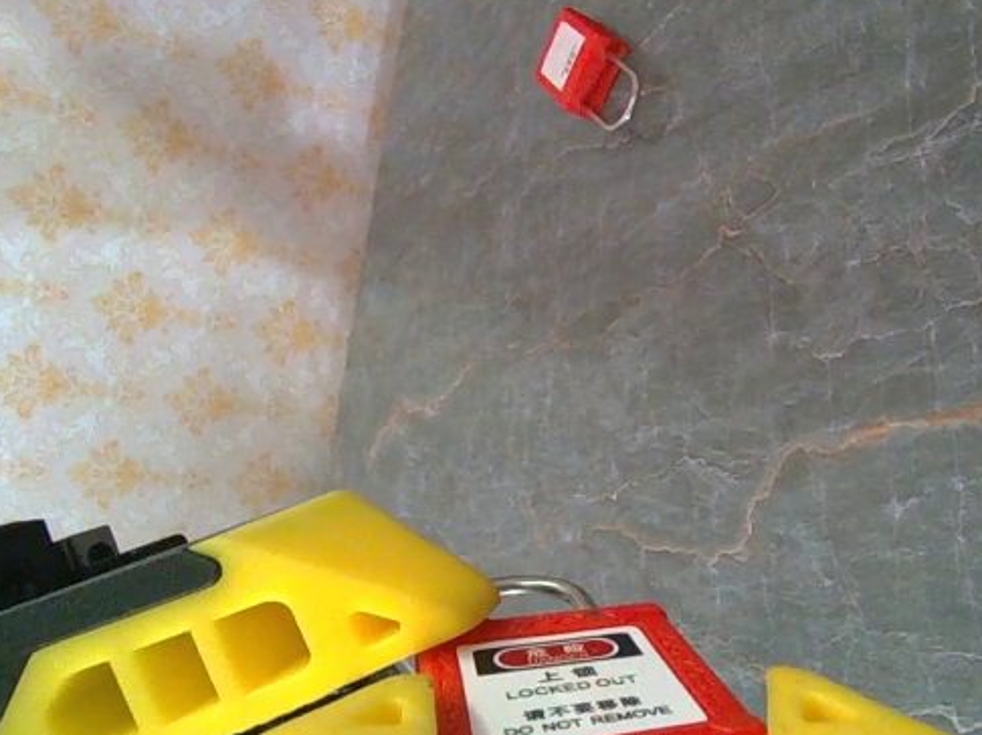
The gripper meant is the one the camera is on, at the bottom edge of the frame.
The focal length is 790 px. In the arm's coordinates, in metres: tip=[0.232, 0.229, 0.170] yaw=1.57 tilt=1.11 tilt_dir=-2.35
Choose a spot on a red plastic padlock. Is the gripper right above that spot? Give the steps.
Red plastic padlock: pixel (582, 715)
Going straight down, the gripper lands at: (613, 716)
Error right in the image ≈ 0.004 m
Error up in the image ≈ 0.001 m
Image right, in the arm's axes = (cos(yaw), sin(yaw)) = (cos(1.57), sin(1.57)) = (0.001, 1.000)
Image up, in the arm's axes = (-sin(yaw), cos(yaw)) = (-1.000, 0.001)
Move = error right × image right + error up × image up = 0.004 × (0.001, 1.000) + 0.001 × (-1.000, 0.001) = (-0.001, 0.004) m
Target = tip + move = (0.232, 0.229) + (-0.001, 0.004) = (0.231, 0.233) m
Length of the move = √((-0.001)² + 0.004²) = 0.004 m
Lined up (within 0.02 m)? 0.004 < 0.02, so yes
